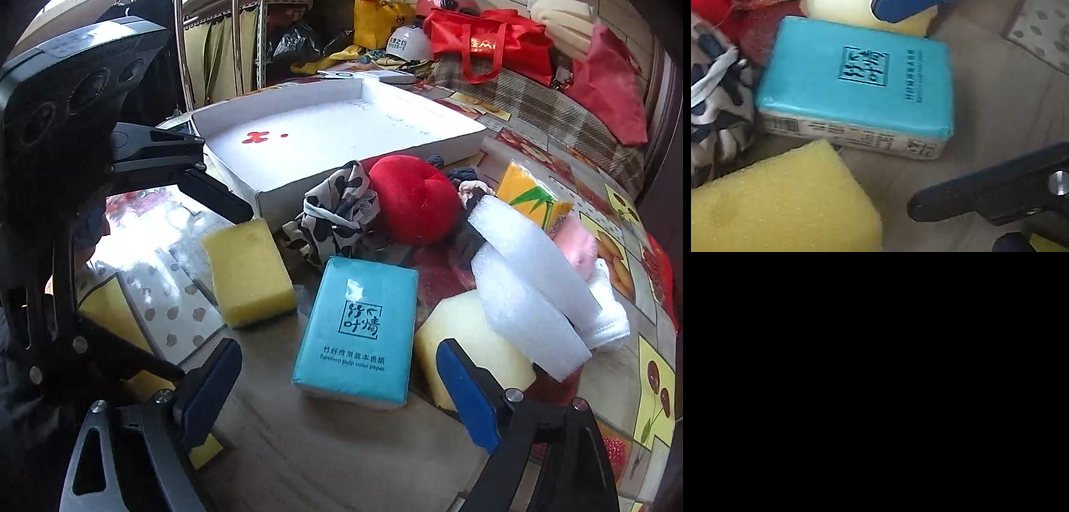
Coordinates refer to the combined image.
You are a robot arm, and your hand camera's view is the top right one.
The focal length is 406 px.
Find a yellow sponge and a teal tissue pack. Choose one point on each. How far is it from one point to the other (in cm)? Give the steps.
Yellow sponge: pixel (772, 233), depth ≈ 12.2 cm
Teal tissue pack: pixel (858, 85), depth ≈ 16.3 cm
Gap across the image ≈ 5.8 cm
Depth gap = 16.3 - 12.2 = 4.1 cm
Straight-line distance = sqrt(gap across the image^2 + depth gap^2) = sqrt(5.8^2 + 4.1^2) = 7.1 cm
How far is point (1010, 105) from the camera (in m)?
0.194
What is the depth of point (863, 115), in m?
0.155
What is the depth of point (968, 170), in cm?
17.1
